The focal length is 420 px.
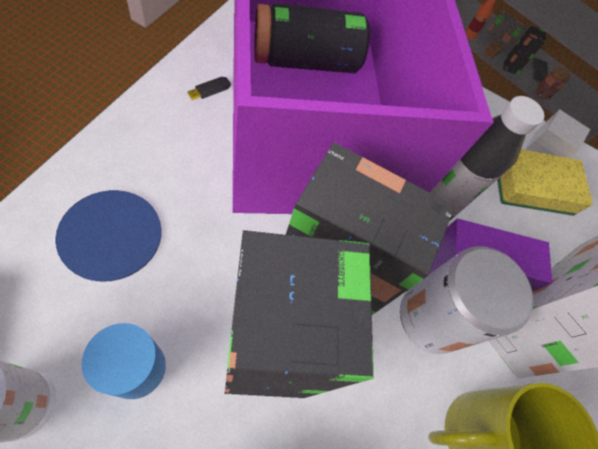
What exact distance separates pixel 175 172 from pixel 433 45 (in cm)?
29.5

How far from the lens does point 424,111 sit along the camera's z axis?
32.1cm

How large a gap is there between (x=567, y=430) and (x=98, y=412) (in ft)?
1.265

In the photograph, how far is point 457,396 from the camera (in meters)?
0.403

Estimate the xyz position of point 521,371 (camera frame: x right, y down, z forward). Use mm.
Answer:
(219, 145, 409)

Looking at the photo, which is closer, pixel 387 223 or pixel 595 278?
pixel 387 223

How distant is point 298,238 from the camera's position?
0.229 metres

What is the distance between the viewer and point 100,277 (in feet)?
1.279

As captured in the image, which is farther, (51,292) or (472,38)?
(472,38)

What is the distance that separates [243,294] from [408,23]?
392 millimetres

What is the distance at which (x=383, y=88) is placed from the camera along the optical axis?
1.756 ft

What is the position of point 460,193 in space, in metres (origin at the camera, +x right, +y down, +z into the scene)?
(0.165, -0.032, 0.425)

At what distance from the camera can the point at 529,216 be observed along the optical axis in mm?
510

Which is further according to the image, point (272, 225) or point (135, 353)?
point (272, 225)

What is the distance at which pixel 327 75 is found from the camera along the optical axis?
550 millimetres

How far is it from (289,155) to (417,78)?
187 mm

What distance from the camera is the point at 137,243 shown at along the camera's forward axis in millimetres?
410
